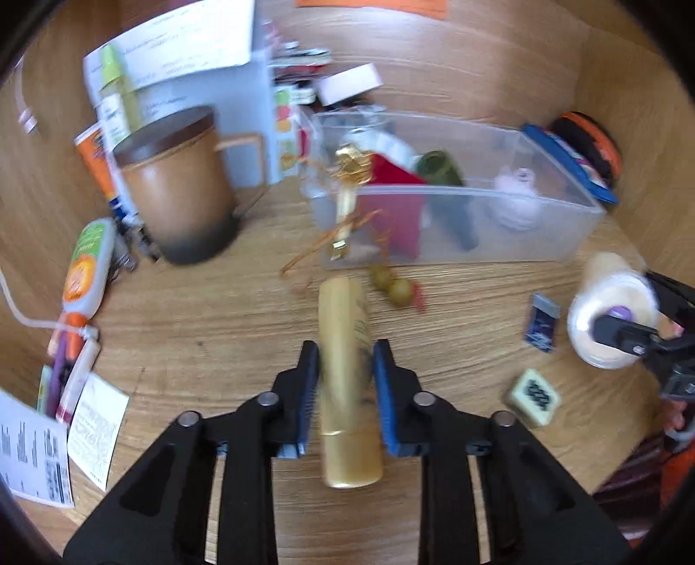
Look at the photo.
**Depth check: which is nearer the camera, the surface at (288,270) or the mahjong tile at (532,396)? Tell me briefly.**
Closer: the mahjong tile at (532,396)

**how far the surface at (527,91) from the wooden desk at (209,321)
Tell me briefly.**
Approximately 57.9 centimeters.

**Could you check which is nearer to the camera, the brown lidded mug at (177,182) or the wooden desk at (209,321)? Answer in a sentence.**
The closer one is the brown lidded mug.

**Distance from camera to the small blue packet at (541,321): does it exceed 27 centimeters? Answer yes or no.**
No

**Where along the depth axis is the gold tube at (347,382), counting from the camera? Answer in a sentence.**
The depth is 10.2 centimeters.

**Estimate depth: the surface at (204,485). Tell me briefly.**
About 5.0 centimeters from the camera.

